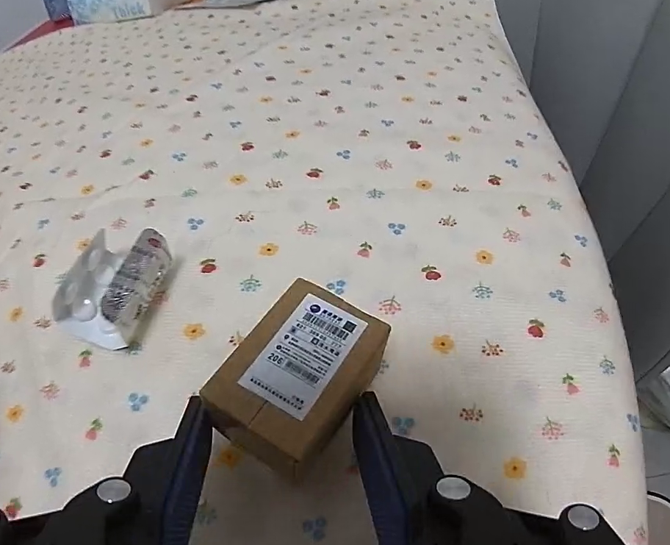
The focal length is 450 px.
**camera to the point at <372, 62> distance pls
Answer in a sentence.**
Measured from the camera, the point at <372, 62> is 308 mm away.

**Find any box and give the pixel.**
<298, 373>

